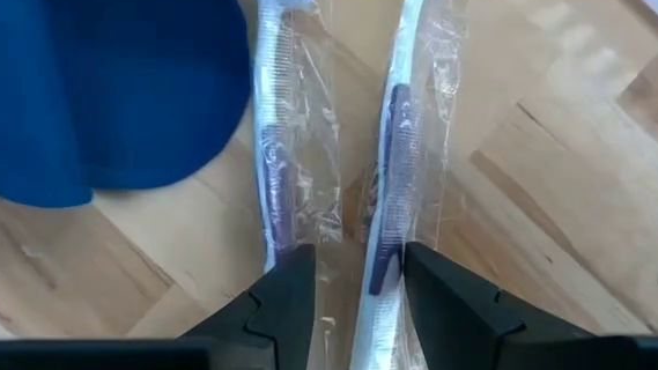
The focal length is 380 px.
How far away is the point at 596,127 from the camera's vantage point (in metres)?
0.118

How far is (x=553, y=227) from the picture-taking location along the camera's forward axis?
116 millimetres

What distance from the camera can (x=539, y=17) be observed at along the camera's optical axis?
0.118m

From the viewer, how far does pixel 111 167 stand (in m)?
0.109

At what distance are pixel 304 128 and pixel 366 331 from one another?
61 millimetres

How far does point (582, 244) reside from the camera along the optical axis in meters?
0.116

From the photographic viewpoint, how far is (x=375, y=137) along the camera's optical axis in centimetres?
11.2

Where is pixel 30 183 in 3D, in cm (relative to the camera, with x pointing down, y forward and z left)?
(0.0, 10.7, 8.6)

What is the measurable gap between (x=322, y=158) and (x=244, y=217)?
29 mm

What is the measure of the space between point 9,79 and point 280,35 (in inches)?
3.01

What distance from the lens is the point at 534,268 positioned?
0.377ft

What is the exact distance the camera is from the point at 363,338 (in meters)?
0.106

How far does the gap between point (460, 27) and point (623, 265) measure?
9.1 cm

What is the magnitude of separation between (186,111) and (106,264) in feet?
0.169

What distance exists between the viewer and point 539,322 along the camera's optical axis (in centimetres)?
6.1

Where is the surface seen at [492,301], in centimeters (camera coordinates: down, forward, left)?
(2.1, 6.8, -3.0)

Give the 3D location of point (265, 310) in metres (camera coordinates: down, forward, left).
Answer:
(0.022, 0.065, 0.011)

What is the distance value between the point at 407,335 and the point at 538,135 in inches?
2.91
